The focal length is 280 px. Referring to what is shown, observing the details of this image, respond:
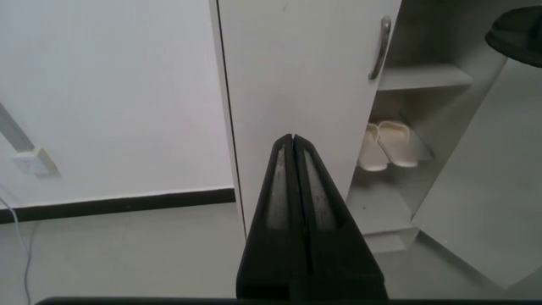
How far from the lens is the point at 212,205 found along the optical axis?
100.6cm

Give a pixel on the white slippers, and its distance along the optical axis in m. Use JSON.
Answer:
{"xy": [394, 145], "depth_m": 0.713}

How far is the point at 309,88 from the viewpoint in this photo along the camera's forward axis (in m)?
0.436

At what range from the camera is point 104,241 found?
2.995 ft

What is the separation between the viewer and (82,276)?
83.6cm

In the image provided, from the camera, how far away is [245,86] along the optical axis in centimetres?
41.5

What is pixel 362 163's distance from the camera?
65.6cm

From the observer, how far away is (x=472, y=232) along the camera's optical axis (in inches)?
25.78

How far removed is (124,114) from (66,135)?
0.183 metres

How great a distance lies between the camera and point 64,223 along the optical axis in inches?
37.74

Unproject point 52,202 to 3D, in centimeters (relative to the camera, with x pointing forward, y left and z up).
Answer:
(92.3, 72.4, -15.6)

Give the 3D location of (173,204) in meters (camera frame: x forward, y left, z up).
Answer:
(0.983, 0.342, -0.173)

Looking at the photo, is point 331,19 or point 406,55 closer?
point 331,19

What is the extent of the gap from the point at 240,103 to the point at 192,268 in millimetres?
627

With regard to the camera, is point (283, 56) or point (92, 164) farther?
point (92, 164)

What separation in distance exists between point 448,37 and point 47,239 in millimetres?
1300

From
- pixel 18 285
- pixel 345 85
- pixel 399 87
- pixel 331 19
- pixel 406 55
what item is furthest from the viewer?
pixel 18 285

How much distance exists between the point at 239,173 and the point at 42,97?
555 mm
